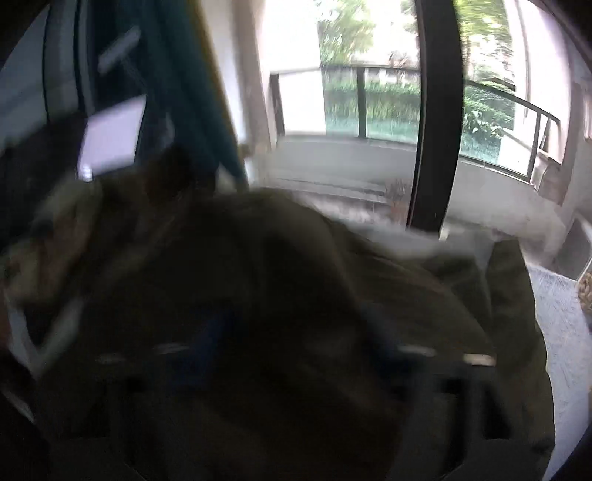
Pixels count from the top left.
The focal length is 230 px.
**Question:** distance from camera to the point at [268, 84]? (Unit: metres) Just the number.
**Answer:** 1.482

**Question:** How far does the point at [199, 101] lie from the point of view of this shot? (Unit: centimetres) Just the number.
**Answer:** 34.3

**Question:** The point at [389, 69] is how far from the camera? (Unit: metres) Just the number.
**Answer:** 1.102

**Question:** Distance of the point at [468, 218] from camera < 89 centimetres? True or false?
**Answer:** False.

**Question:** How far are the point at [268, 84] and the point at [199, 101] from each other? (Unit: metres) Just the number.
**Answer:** 1.520

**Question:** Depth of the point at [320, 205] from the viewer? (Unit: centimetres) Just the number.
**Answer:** 161.8

